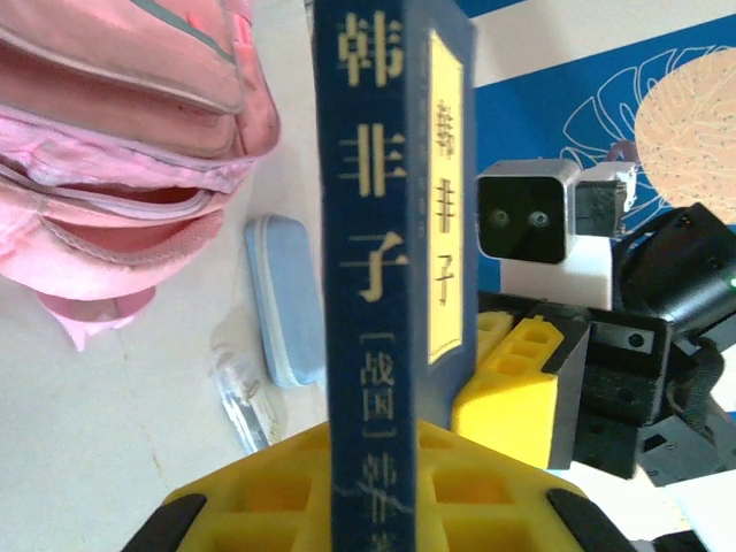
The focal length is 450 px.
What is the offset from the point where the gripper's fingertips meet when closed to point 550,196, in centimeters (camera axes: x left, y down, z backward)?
(-7.5, -6.8, -9.6)

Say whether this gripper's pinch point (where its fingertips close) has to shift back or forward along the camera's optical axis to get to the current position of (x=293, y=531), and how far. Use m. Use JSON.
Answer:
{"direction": "back", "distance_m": 0.036}

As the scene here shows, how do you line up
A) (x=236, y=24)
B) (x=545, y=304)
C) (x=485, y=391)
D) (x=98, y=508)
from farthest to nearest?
(x=236, y=24)
(x=98, y=508)
(x=545, y=304)
(x=485, y=391)

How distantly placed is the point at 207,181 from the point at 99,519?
8.09 inches

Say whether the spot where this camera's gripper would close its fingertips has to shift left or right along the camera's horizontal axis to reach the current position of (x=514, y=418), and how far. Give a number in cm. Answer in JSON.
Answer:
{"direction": "right", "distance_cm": 4.7}

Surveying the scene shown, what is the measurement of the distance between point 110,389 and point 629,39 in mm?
772

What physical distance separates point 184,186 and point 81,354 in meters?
0.116

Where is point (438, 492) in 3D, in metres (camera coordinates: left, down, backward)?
(-0.012, 0.036, -0.074)

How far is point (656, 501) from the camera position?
23.67 inches

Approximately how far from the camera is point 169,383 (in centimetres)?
32.5

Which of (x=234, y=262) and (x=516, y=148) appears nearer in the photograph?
(x=234, y=262)

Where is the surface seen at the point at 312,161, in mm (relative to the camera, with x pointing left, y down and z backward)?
(80, -162, -644)

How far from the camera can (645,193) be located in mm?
646

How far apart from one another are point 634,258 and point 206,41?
0.313 m

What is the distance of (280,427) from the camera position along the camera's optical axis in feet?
1.456

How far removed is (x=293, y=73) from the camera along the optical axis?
638 mm

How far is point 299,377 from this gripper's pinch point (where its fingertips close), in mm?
364

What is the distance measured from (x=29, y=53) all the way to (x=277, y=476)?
22.1 cm

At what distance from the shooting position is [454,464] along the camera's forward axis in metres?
0.072

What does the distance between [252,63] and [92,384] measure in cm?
30.2

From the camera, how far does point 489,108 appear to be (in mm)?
713

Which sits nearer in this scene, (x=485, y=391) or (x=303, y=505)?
(x=303, y=505)

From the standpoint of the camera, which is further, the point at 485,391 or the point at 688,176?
the point at 688,176

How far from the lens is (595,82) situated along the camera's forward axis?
26.17 inches

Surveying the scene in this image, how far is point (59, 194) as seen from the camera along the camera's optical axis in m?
0.203

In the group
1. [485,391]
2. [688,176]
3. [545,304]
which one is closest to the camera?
[485,391]

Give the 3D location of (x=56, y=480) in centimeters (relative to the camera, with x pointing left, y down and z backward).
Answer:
(16.6, 10.9, -23.9)
